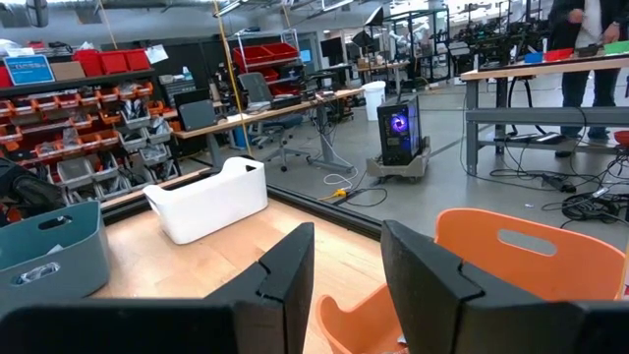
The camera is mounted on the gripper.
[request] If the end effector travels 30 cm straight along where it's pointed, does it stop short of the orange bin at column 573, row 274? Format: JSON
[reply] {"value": false}
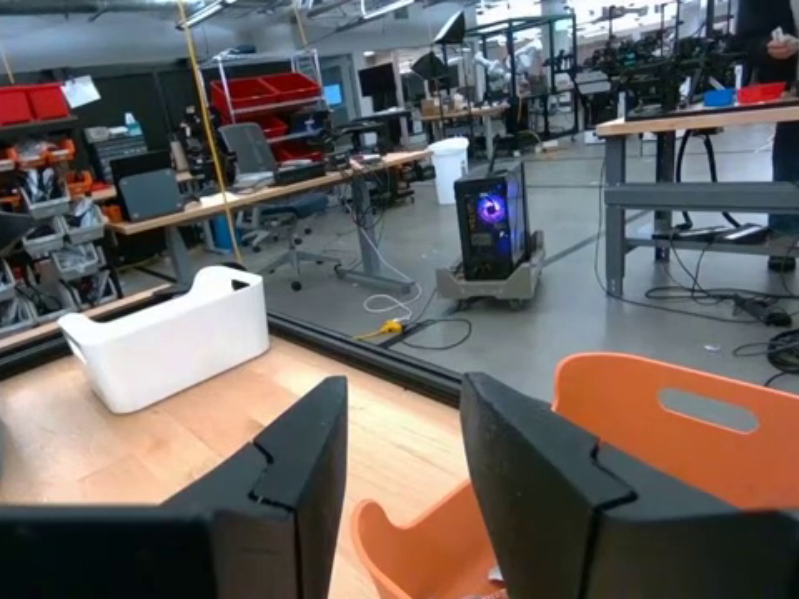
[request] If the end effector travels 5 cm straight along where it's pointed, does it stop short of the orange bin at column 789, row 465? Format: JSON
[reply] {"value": true}
